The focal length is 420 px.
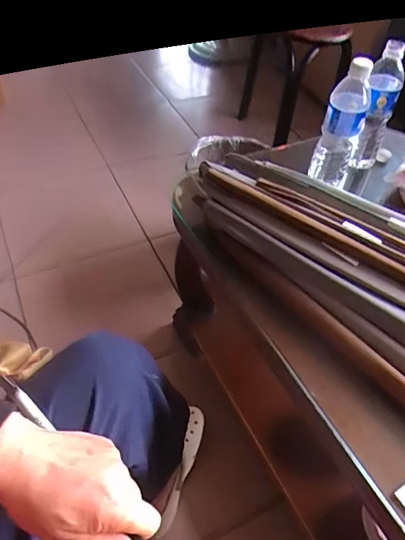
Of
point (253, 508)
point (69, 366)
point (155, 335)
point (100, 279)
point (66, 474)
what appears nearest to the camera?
point (66, 474)

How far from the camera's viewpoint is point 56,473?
322 mm

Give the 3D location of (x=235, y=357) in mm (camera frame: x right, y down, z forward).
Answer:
(77, 200, 967)

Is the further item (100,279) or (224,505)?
(100,279)

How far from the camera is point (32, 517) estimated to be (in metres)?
0.31

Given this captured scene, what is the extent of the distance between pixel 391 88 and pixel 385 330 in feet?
1.45

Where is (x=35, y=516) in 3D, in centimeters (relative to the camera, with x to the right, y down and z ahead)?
(-12.3, 18.1, 31.0)

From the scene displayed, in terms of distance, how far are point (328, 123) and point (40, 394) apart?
0.60 metres

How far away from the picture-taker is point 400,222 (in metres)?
0.63

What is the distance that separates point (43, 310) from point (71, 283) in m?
0.17

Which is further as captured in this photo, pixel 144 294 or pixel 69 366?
pixel 144 294

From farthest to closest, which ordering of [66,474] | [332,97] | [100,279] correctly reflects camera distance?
[100,279] > [332,97] > [66,474]

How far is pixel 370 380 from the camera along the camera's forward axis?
52.3cm

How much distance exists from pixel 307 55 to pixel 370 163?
0.76 m

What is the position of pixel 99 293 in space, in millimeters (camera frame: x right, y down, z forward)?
(-341, 79, 1395)

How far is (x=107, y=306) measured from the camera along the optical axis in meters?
1.44

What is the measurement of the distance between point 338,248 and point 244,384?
45.6cm

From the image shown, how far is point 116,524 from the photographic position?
1.037ft

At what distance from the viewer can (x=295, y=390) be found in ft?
2.81

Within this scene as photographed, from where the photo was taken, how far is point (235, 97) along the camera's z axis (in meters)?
2.43

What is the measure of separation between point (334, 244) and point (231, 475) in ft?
1.83

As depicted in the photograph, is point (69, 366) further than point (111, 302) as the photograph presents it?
No

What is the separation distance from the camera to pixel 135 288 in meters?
1.37
